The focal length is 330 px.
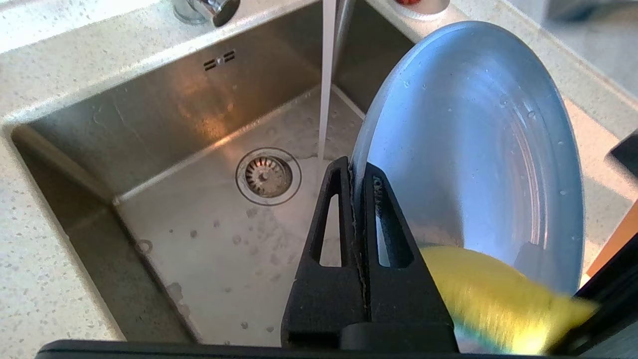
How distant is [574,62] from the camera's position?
0.487m

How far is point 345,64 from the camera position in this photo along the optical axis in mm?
647

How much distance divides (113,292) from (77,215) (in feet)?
0.380

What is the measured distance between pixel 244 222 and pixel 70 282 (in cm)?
29.3

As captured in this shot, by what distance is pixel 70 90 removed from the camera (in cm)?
38.0

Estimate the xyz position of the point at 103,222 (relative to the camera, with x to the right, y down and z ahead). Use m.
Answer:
(-0.308, 0.056, 0.466)

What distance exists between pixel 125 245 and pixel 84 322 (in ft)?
0.777

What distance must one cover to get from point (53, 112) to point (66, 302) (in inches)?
9.02

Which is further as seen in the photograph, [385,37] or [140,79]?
[385,37]

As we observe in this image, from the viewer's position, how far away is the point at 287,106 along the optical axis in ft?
2.207

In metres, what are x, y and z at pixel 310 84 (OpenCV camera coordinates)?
(-0.014, -0.206, 0.672)

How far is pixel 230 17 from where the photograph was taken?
40.4 cm

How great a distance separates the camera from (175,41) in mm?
430

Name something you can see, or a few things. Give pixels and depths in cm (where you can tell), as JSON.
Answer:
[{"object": "plate", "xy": [473, 139]}, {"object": "drain strainer", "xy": [268, 175], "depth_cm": 60.9}, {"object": "sponge", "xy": [498, 299]}]

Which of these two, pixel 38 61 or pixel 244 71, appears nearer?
pixel 38 61

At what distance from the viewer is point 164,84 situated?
1.468 feet

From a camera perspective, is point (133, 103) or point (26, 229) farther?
point (133, 103)

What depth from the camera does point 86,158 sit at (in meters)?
0.457
